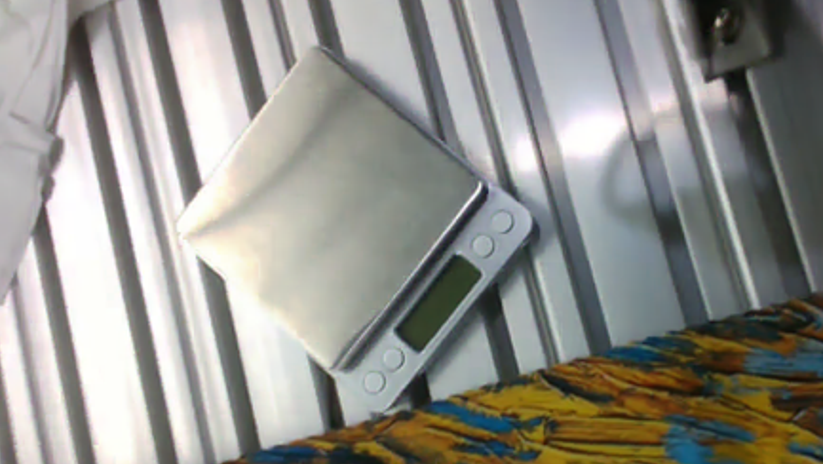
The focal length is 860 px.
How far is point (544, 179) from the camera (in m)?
0.355
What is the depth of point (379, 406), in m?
0.351
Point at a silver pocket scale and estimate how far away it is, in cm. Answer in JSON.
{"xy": [350, 225], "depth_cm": 35.4}
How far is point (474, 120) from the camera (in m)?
0.363
